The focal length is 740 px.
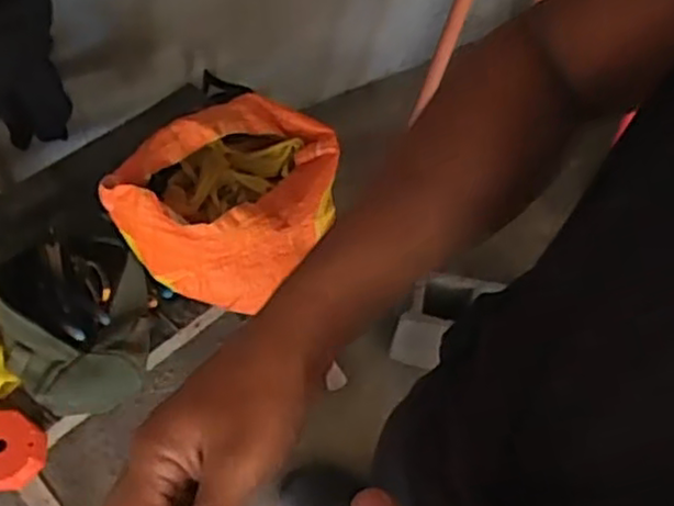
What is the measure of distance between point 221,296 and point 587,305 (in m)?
0.880

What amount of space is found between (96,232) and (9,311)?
0.168 meters

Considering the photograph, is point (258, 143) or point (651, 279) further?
point (258, 143)

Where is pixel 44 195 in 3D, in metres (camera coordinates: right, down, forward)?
(-0.491, -0.096, 1.252)

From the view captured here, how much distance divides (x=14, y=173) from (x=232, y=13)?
1.788ft

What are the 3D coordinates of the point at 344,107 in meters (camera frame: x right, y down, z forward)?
(0.018, -0.379, 1.932)

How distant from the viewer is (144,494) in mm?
328

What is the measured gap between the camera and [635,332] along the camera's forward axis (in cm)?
28.7

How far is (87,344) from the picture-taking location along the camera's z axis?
3.477 feet

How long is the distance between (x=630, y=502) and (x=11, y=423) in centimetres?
94.9

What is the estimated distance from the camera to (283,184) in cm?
107.3

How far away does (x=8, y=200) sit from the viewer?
4.021 ft

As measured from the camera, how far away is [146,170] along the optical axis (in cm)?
104.1

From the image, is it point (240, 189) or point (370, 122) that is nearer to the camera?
point (240, 189)

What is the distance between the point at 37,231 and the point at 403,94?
40.38 inches

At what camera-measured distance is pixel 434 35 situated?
2026 millimetres

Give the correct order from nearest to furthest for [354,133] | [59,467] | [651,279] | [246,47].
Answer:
[651,279] → [59,467] → [246,47] → [354,133]

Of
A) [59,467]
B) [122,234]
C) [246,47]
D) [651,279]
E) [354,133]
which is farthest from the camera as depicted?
[354,133]

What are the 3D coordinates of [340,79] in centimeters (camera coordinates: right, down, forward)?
(1.0, -44.3, 190.0)

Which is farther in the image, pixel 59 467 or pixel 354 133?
pixel 354 133

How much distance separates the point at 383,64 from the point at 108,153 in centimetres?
89.8

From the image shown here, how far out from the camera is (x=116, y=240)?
1.095 m

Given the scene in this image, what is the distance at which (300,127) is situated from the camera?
3.699 ft
